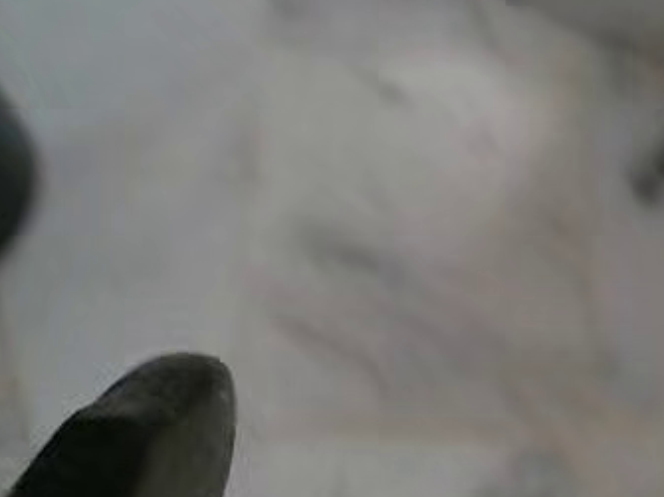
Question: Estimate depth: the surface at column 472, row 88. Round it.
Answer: 0.82 m.

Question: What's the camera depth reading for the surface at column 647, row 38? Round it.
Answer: 0.84 m.

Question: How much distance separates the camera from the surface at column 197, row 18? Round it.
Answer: 0.84 m.

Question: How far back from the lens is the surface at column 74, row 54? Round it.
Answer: 0.84 m.

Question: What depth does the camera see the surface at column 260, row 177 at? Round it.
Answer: 0.79 m.

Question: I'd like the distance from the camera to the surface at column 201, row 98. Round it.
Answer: 0.82 m.

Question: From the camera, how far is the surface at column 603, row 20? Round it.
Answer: 0.84 m.

